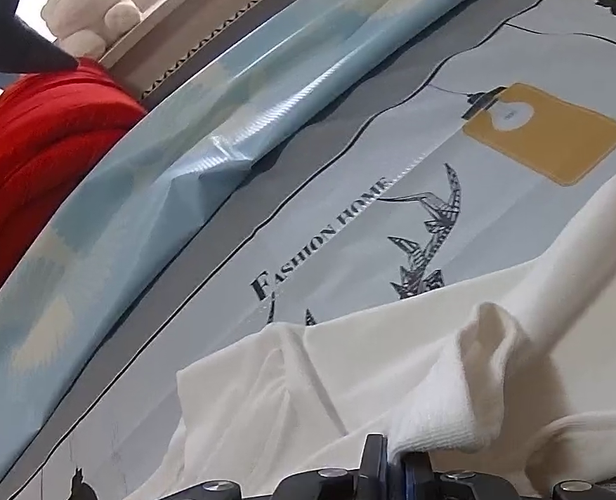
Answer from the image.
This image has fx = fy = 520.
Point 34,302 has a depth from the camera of 61.8 cm.
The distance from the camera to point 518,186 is 28.8 cm.
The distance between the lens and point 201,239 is 49.3 cm.
